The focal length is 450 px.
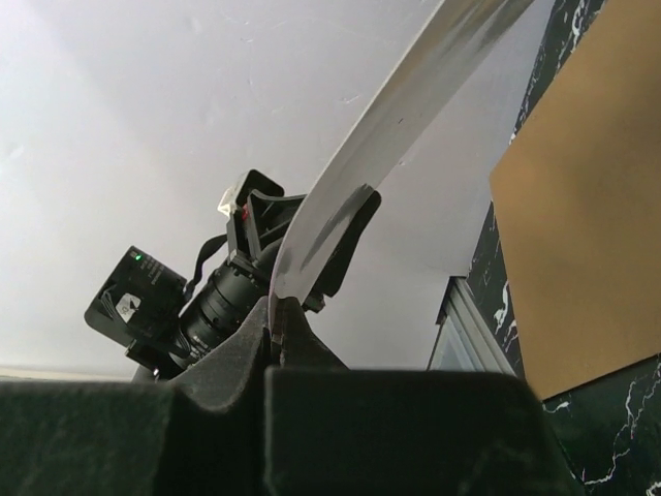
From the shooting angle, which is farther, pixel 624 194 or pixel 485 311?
pixel 485 311

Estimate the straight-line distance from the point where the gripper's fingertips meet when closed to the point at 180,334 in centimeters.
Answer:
22.8

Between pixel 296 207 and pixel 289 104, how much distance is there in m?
0.304

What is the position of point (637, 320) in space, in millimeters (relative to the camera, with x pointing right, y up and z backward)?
(232, -55, -353)

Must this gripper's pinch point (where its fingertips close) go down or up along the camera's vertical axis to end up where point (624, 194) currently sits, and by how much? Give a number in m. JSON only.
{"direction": "up", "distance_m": 0.062}

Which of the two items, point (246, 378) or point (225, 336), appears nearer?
point (246, 378)

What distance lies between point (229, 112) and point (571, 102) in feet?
1.300

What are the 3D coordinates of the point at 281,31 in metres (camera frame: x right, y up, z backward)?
(-0.061, 0.266, -0.548)

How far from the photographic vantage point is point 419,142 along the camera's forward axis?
614 mm

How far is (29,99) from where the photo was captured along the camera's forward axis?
1.851ft

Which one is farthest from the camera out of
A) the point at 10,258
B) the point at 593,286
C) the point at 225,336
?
the point at 10,258

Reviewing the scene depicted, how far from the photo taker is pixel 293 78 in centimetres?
57.3

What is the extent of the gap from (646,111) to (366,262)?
1.338ft

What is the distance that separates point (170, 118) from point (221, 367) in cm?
57.3

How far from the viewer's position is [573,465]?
410mm

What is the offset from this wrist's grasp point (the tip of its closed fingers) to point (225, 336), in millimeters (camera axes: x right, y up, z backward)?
(-63, -48, -190)

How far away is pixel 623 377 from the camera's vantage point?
0.365 metres

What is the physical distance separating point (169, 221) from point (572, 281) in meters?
0.520

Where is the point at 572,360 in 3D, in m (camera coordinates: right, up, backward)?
(0.220, -0.102, -0.421)

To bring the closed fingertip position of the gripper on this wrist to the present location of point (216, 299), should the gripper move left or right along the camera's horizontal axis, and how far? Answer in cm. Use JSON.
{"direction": "left", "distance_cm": 6.8}

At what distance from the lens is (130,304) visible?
0.327 metres

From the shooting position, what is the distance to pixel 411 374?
3.4cm

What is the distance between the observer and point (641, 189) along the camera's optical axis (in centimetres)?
36.2

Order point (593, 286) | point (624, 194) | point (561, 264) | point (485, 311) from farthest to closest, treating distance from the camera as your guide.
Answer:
1. point (485, 311)
2. point (561, 264)
3. point (593, 286)
4. point (624, 194)

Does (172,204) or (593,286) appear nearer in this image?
(593,286)

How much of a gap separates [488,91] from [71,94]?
540mm

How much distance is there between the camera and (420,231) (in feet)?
2.225
